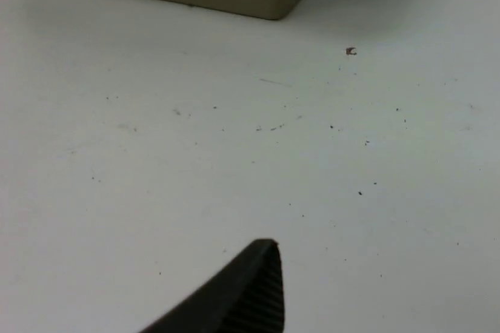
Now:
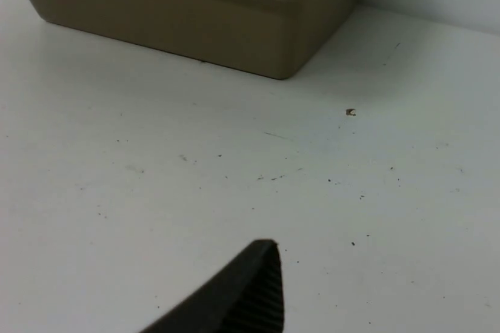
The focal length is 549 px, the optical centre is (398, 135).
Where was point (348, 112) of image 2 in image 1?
[348, 51]
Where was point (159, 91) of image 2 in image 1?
[147, 42]
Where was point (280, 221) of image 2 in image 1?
[281, 176]
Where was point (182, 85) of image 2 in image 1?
[171, 33]
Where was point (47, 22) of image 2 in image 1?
out of view
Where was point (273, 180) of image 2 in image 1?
[271, 130]
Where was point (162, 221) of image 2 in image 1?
[159, 181]
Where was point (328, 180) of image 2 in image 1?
[330, 126]
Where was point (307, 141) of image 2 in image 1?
[306, 86]
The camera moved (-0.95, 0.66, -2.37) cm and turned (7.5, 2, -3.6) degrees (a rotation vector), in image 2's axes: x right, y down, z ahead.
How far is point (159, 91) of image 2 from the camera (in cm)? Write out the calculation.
In image 1: (147, 42)
Lens distortion: small
Without the rotation = (147, 42) rotated by (-7.5, -2, 3.6) degrees = (132, 98)
Parallax in x = 132 - 159 = -27 px
Pixels from centre = 132 - 398 = -266 px
Depth = (focal length * move right - pixels from centre * move ahead) / parallax = (549 * (-0.95) - (-266) * (-2.37)) / (-27) = (-521.55 - 630.42) / (-27) = -1151.97 / (-27) = 42.7 cm
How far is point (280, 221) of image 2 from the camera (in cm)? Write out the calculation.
In image 1: (281, 176)
Lens distortion: small
Without the rotation = (281, 176) rotated by (-7.5, -2, 3.6) degrees = (254, 242)
Parallax in x = 254 - 280 = -26 px
Pixels from centre = 254 - 398 = -144 px
Depth = (focal length * move right - pixels from centre * move ahead) / parallax = (549 * (-0.95) - (-144) * (-2.37)) / (-26) = (-521.55 - 341.28) / (-26) = -862.83 / (-26) = 33.2 cm
